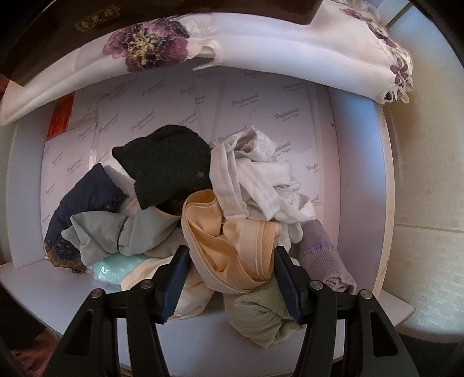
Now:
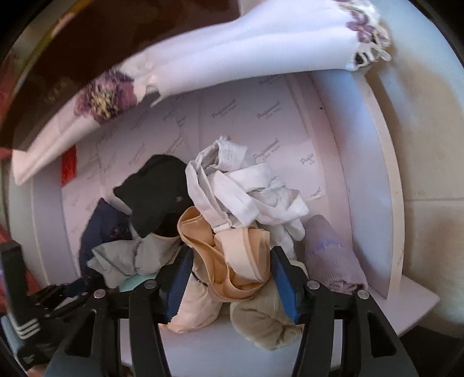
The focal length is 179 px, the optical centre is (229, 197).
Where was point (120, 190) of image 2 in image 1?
[122, 152]
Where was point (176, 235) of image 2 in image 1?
[179, 215]
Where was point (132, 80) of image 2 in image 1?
[187, 36]
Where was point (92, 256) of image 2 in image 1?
[69, 225]
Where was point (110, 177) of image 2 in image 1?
[105, 139]
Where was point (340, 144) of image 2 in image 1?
[343, 161]
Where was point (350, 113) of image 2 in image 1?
[361, 136]
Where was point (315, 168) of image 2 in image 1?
[317, 177]
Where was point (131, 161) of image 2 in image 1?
[133, 127]
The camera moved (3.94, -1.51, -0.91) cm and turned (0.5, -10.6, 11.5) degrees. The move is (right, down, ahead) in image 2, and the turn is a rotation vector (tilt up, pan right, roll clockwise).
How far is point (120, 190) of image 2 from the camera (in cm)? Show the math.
In image 1: (122, 152)
Lens distortion: too large to triangulate
Estimated depth ≈ 16.2 cm
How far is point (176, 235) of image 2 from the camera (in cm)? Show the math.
In image 1: (179, 215)
Lens distortion: small
Without the rotation = (179, 215) rotated by (-0.5, 10.6, -11.5) degrees = (218, 222)
Parallax in x = 218 − 176 = 42 px
Pixels from centre = 218 − 229 = -11 px
Depth = (focal length × move right − pixels from centre × move ahead) / parallax = (179 × 3.94 − (-11) × (-0.91)) / 42 = (705.26 − 10.01) / 42 = 695.25 / 42 = 16.6 cm
